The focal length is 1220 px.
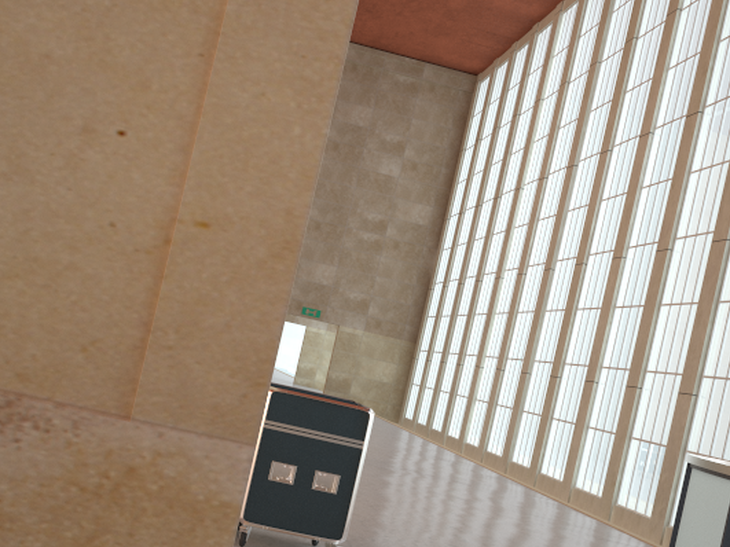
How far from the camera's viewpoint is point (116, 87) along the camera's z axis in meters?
5.23

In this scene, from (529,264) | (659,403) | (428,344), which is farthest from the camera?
(428,344)

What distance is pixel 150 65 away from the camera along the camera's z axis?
5257 millimetres

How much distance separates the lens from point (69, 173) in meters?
5.19

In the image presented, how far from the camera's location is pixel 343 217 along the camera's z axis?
5983 centimetres

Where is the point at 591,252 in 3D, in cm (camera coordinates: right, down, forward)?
(679, -63, 3659)

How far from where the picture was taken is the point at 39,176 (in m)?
5.17

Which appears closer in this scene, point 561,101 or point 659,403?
point 659,403

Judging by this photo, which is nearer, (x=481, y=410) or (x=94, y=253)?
(x=94, y=253)

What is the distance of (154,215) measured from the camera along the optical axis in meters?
5.23

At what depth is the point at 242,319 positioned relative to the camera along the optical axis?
5232 millimetres

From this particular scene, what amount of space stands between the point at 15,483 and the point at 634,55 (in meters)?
34.3

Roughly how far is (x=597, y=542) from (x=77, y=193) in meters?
15.8

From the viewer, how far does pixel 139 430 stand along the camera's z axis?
515 cm

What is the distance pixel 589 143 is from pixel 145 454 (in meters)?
35.7

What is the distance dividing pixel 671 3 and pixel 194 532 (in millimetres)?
32006

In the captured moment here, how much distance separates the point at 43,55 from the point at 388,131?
55565 millimetres

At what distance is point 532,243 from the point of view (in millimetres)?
43331

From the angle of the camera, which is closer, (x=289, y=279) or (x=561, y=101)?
(x=289, y=279)

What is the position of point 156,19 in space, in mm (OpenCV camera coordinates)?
(-896, -1084, 5268)

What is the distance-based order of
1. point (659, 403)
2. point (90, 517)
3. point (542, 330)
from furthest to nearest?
point (542, 330)
point (659, 403)
point (90, 517)

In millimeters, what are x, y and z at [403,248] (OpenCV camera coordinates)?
(1897, -1237, 60207)

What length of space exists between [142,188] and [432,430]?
4739 centimetres
